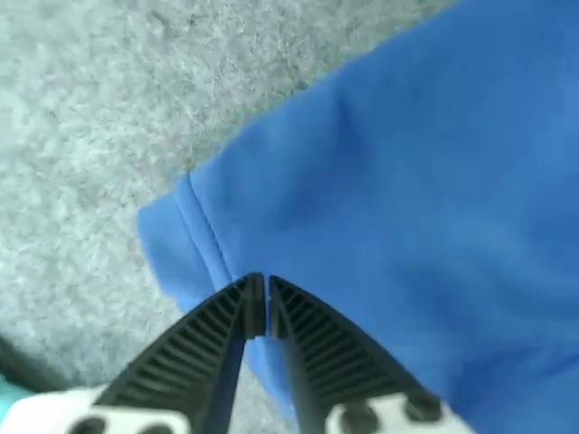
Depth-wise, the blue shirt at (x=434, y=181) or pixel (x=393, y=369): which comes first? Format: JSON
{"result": "pixel (x=393, y=369)"}
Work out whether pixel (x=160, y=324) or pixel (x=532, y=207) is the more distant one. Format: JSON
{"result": "pixel (x=160, y=324)"}
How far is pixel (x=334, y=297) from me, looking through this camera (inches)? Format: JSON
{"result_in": 6.6}
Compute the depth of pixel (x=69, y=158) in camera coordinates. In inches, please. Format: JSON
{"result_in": 6.9}
